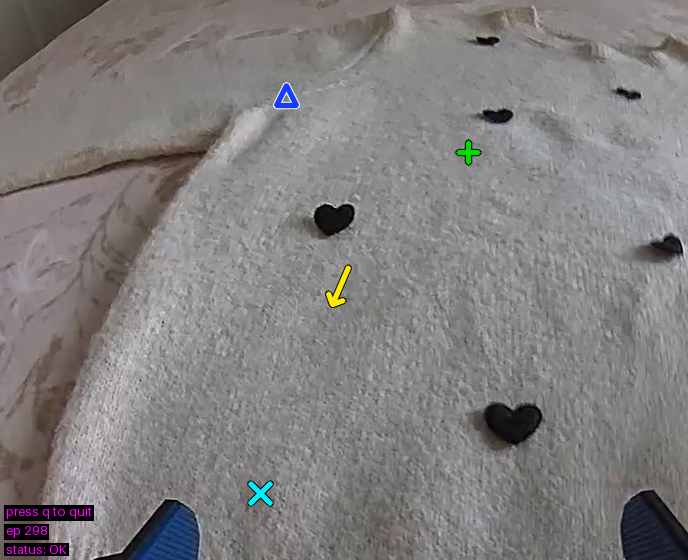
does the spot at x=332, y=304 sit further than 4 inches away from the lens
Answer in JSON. {"answer": true}
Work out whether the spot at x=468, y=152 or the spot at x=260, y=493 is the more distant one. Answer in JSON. {"answer": "spot at x=468, y=152"}
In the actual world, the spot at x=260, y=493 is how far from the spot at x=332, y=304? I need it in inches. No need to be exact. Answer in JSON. {"answer_in": 3}
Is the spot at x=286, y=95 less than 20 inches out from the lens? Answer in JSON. {"answer": true}
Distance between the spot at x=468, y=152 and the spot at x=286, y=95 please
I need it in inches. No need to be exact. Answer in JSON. {"answer_in": 6}
